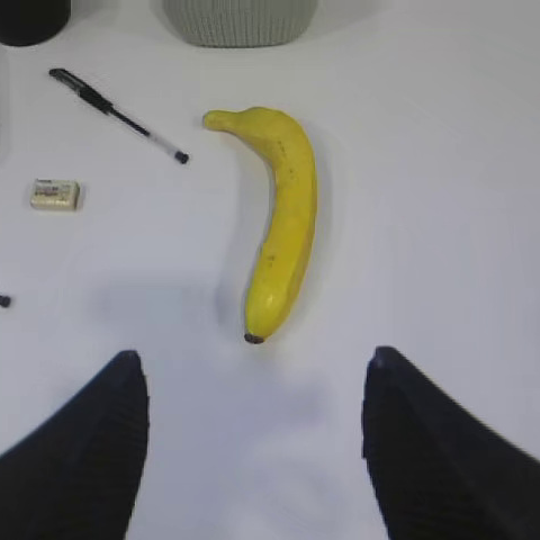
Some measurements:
If a robot misplaced the small eraser at <50, 194> onto the banana at <268, 129>'s location, which direction in the image fixes it, right or left? left
If image x increased to the left instead, would the x of the banana at <268, 129> minus the x of the small eraser at <50, 194> be negative or positive? negative
